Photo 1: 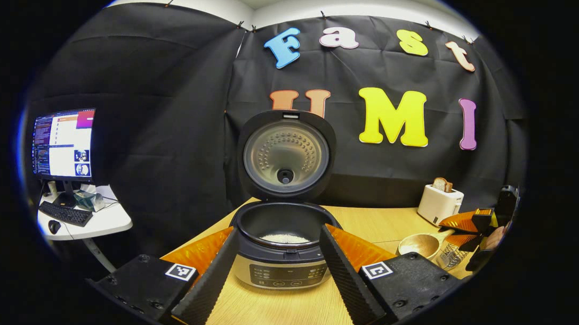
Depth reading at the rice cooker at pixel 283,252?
From the viewpoint of this photo, the rice cooker at pixel 283,252 is 21.9 cm away.

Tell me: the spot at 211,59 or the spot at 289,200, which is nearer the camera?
Weighing the spot at 211,59 against the spot at 289,200 for camera distance, the nearer is the spot at 289,200.

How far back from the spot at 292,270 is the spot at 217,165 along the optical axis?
The depth of the spot at 217,165 exceeds that of the spot at 292,270 by 72.3 cm.

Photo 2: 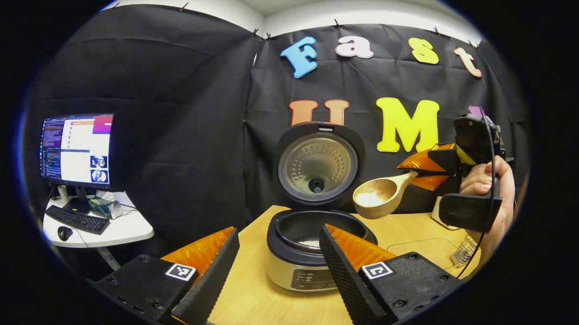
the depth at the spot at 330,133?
The distance between the lens and the spot at 330,133 is 34.7 cm.

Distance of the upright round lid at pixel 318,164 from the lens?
From the viewpoint of this photo, the upright round lid at pixel 318,164 is 39.8 cm away.

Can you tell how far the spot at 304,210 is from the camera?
The spot at 304,210 appears at a camera distance of 41.0 cm.

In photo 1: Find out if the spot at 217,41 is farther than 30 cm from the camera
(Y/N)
Y.

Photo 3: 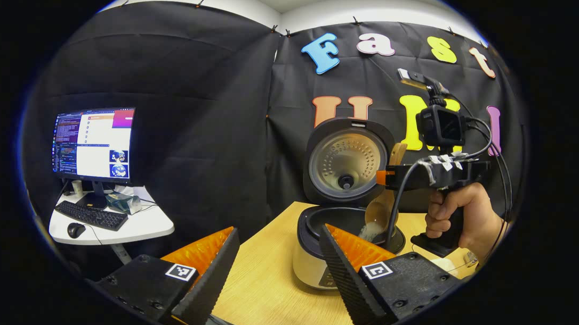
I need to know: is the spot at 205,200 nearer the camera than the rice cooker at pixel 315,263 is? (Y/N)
N.

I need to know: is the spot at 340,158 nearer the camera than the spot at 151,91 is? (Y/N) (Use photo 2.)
Y.

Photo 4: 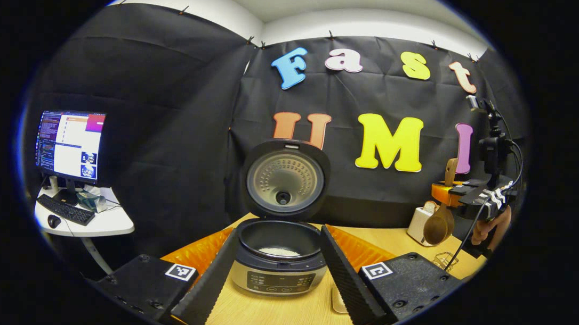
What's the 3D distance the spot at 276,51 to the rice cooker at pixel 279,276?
Measured point to point, the spot at 276,51 and the rice cooker at pixel 279,276 are 135.8 cm apart.

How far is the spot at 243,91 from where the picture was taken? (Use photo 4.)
The z-distance from the camera to the spot at 243,91 is 99.0 cm.

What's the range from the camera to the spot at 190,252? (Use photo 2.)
The photo places the spot at 190,252 at a depth of 8.8 cm.

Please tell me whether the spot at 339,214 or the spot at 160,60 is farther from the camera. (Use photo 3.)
Seen from the camera, of the spot at 339,214 and the spot at 160,60 the further one is the spot at 160,60.

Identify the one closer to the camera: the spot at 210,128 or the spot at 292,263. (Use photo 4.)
Of the spot at 292,263 and the spot at 210,128, the one nearer the lens is the spot at 292,263.

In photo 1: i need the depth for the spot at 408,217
The range from the camera to the spot at 408,217 is 57.7 cm.

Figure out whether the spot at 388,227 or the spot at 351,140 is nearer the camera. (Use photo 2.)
Looking at the spot at 351,140 and the spot at 388,227, what sits nearer the lens is the spot at 351,140.

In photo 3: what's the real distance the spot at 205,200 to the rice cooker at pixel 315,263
The spot at 205,200 and the rice cooker at pixel 315,263 are 72.8 cm apart.

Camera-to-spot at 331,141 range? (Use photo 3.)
The spot at 331,141 appears at a camera distance of 36.4 cm.

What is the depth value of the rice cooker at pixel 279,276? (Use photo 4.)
The estimated depth of the rice cooker at pixel 279,276 from the camera is 21.6 cm.

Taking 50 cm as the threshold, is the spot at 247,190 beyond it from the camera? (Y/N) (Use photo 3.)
Y.

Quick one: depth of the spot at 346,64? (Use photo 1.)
The spot at 346,64 sits 68.8 cm from the camera.

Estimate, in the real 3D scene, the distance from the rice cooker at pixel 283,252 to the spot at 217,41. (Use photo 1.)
As the crow flies, the rice cooker at pixel 283,252 to the spot at 217,41 is 123.7 cm.

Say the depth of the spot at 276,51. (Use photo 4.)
The spot at 276,51 appears at a camera distance of 97.5 cm.

